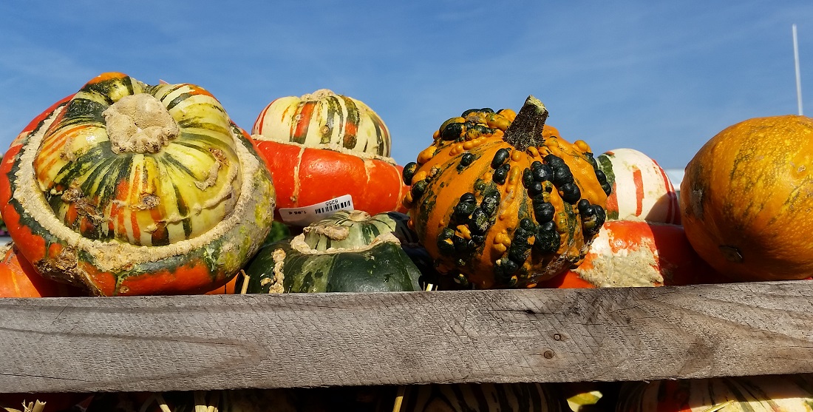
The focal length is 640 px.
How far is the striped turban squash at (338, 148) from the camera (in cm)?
84.4
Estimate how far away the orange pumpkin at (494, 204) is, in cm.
55.8
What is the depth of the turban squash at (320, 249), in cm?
67.6
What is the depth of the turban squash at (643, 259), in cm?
66.1
